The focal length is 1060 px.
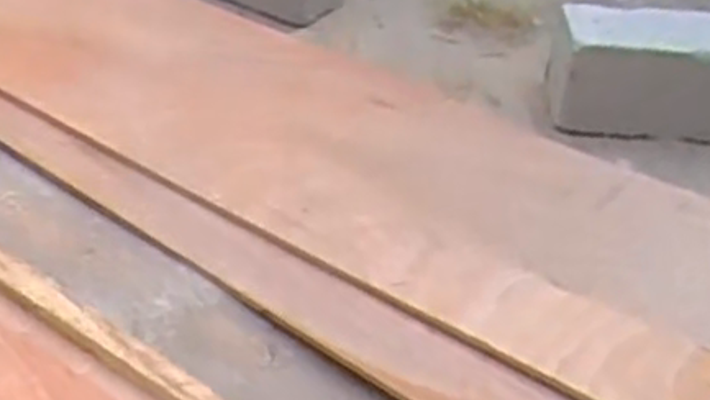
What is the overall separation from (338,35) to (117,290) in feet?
1.64

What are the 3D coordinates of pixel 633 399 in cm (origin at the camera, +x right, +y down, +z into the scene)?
(19.7, 14.2, 76.9)

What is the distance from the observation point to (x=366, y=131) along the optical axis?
1043 millimetres

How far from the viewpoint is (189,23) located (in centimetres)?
116.1

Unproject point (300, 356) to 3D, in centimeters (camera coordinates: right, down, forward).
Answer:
(-4.3, 12.3, 83.1)

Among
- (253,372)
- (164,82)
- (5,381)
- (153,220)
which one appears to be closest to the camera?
(5,381)

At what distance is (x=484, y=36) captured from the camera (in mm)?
1290

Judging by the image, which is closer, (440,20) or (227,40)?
(227,40)

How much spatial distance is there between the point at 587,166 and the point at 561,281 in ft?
0.66

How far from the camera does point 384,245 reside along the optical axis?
0.91 metres

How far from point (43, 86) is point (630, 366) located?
61.2 centimetres

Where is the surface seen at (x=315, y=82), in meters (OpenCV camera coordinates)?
(-0.041, -0.120, 1.086)

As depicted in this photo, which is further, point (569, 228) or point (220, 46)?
point (220, 46)

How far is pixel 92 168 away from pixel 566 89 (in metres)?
0.48

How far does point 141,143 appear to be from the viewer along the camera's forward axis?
38.39 inches

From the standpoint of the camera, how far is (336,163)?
1.01 m

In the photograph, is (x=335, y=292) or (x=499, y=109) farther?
(x=499, y=109)

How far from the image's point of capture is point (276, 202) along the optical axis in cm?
91.9

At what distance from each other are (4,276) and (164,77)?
33.3cm

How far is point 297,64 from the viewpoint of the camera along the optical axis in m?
1.12

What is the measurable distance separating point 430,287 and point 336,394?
0.417 ft

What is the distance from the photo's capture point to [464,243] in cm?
91.2

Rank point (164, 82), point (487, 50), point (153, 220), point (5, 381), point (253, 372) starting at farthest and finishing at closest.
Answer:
point (487, 50)
point (164, 82)
point (153, 220)
point (253, 372)
point (5, 381)
